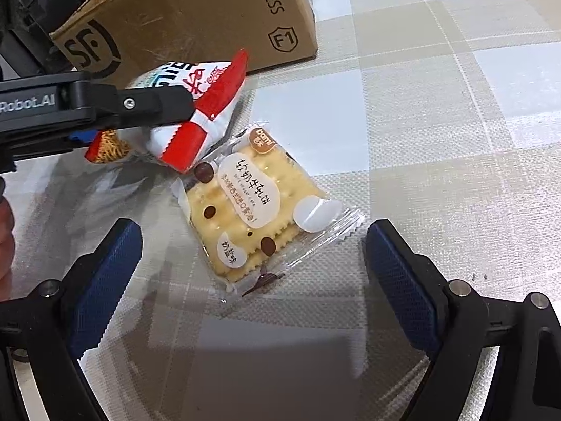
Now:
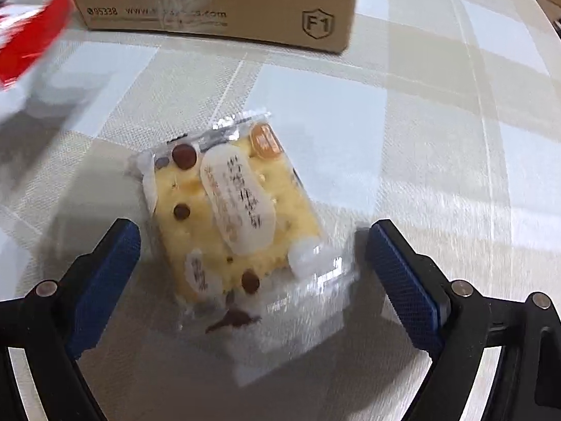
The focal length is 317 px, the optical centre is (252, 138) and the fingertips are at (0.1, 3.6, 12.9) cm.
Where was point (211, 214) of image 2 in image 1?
[231, 206]
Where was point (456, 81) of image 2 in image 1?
[424, 36]
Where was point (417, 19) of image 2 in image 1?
[378, 1]
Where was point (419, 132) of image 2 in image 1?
[397, 90]
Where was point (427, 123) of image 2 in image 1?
[403, 81]
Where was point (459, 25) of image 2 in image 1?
out of view
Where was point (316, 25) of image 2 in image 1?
[283, 41]
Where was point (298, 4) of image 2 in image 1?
[262, 30]
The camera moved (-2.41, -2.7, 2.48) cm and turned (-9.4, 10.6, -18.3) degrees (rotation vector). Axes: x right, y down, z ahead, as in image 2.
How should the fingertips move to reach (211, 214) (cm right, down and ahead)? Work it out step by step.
In image 1: (231, 206)
Lens distortion: small
With the camera's turn undone = (231, 206) rotated by (9.4, -10.6, 18.3) degrees = (160, 136)
Disparity in y = 136 - 214 = -78 px
Pixels from centre = 136 - 138 = -2 px
Depth = (focal length * move down - pixels from centre * move ahead) / disparity = (317 * (-2.7) - (-2) * 2.48) / (-78) = (-855.9 - (-4.96)) / (-78) = -850.94 / (-78) = 10.9 cm
Right of the camera = (x - centre x) * depth / focal length = (211 - 252) * 10.9 / 317 = -1.4 cm
Down from the camera = (y - centre y) * depth / focal length = (214 - 138) * 10.9 / 317 = 2.6 cm
From the fingertips = (right, down, depth) - fingertips = (-1.4, 2.6, 10.9) - (0.1, 3.6, 12.9) = (-1.5, -1.0, -2.0) cm
Is that point where the fingertips would close? maybe
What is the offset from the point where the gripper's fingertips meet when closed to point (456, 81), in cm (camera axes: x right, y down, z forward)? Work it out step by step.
In image 1: (424, 36)
Lens distortion: too large to triangulate
Estimated depth ≈ 15.4 cm
Right of the camera ≈ 11.9 cm
Down from the camera ≈ -3.3 cm
From the fingertips = (right, down, depth) - fingertips = (11.9, -3.3, 15.4) - (0.1, 3.6, 12.9) = (11.8, -6.9, 2.5) cm
Is that point where the fingertips would close? no
